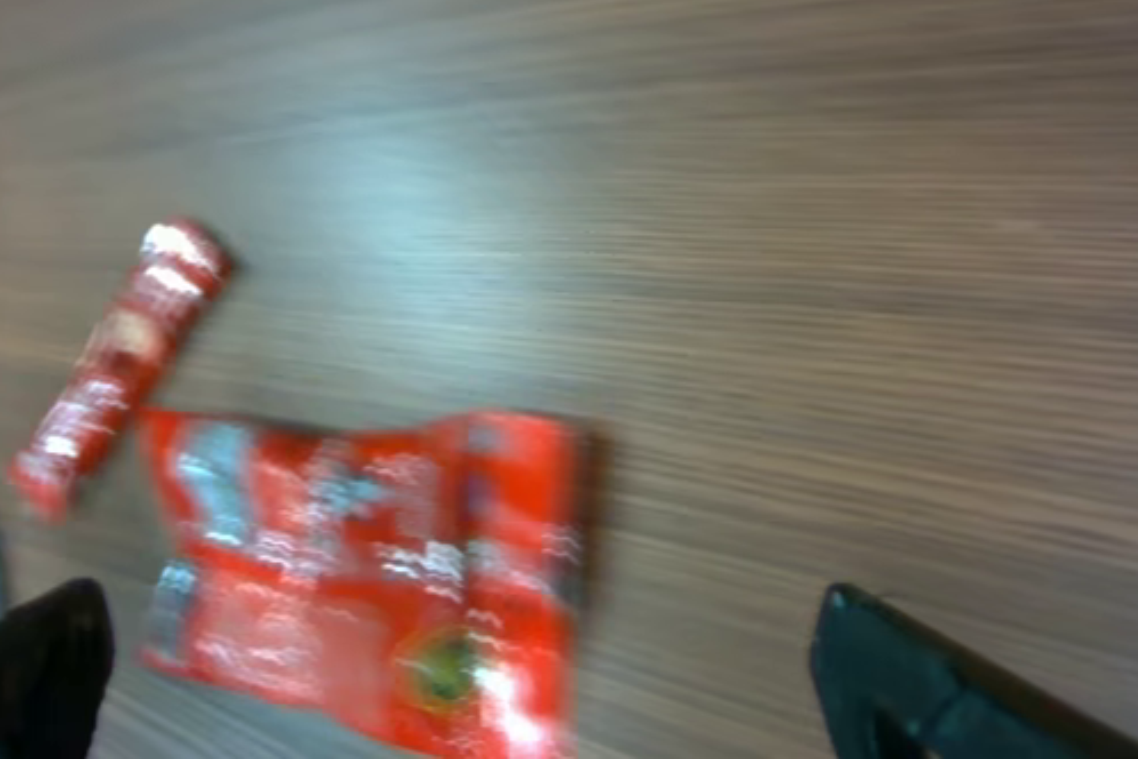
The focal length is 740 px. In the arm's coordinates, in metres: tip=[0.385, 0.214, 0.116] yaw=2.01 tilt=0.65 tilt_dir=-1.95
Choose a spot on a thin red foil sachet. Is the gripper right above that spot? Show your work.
Thin red foil sachet: pixel (181, 270)
Where the gripper would land: (671, 483)
Gap right in the image: about -0.188 m
Gap up in the image: about 0.068 m
Image right, in the arm's axes = (cos(yaw), sin(yaw)) = (cos(2.01), sin(2.01)) = (-0.425, 0.905)
Image up, in the arm's axes = (-sin(yaw), cos(yaw)) = (-0.905, -0.425)
Move = gap right * image right + gap up * image up = -0.188 * (-0.425, 0.905) + 0.068 * (-0.905, -0.425) = (0.018, -0.199) m
Target = tip + move = (0.385, 0.214) + (0.018, -0.199) = (0.403, 0.015) m
Length of the move = sqrt(0.018^2 + (-0.199)^2) = 0.200 m
Lined up (within 0.02 m)? 0.200 >= 0.02, so no
